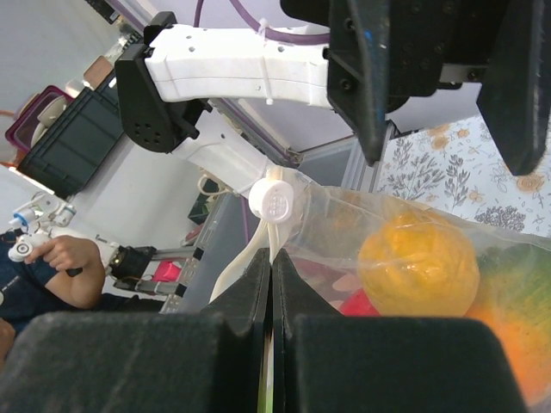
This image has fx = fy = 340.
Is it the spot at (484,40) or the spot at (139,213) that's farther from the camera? The spot at (139,213).
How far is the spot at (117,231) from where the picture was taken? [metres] 2.134 m.
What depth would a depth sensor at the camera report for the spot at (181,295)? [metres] 0.872 m.
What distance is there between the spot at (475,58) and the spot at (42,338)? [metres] 0.216 m.
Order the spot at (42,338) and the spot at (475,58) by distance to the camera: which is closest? The spot at (42,338).
